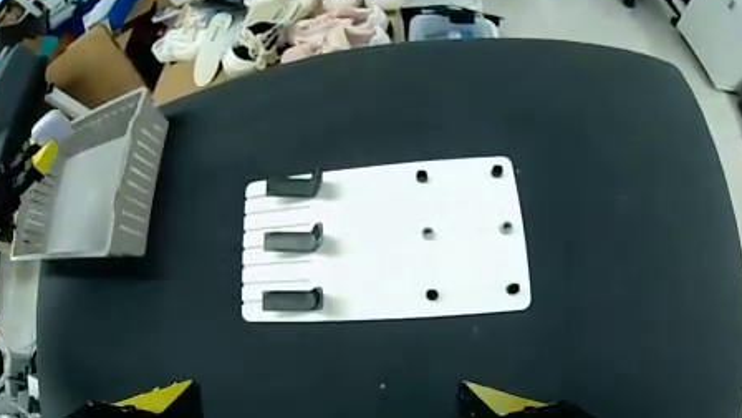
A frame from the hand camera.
Before I do anything, I need to know how wide the white board at (x=456, y=243) is. (Unit: cm)
Answer: 15.9 cm, roughly.
